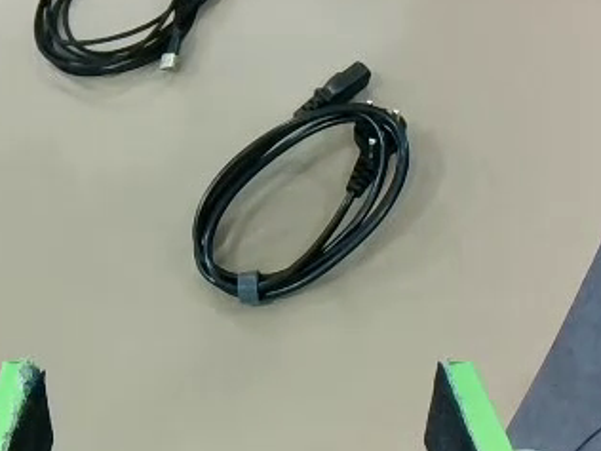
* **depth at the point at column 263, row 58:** 52.9 cm
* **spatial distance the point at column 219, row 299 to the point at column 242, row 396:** 6.8 cm
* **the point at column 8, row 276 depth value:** 48.7 cm
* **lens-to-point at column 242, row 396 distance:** 43.4 cm
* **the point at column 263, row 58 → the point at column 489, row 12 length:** 18.4 cm
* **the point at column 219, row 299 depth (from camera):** 46.0 cm
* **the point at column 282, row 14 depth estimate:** 54.4 cm
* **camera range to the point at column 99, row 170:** 51.1 cm
